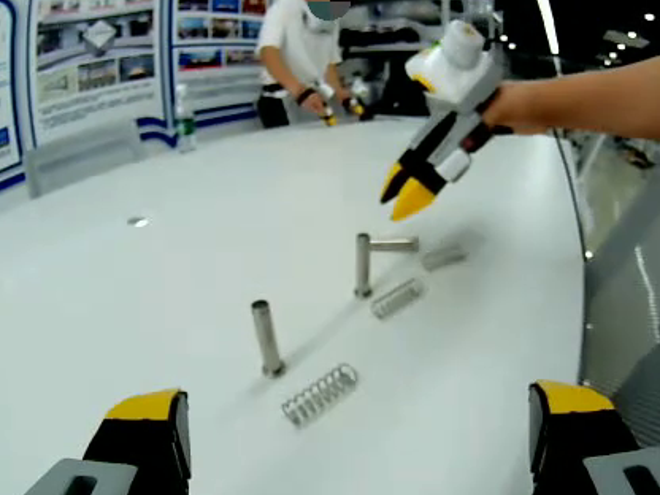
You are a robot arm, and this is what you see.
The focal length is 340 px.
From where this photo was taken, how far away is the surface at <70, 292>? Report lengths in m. 0.302 m.
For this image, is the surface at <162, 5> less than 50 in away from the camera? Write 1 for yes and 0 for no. 0
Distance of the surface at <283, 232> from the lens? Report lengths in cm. 42.4 cm.
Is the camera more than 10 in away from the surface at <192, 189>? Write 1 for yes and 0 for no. 1
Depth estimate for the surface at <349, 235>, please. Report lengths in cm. 40.7 cm.
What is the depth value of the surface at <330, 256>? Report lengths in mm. 365 mm.
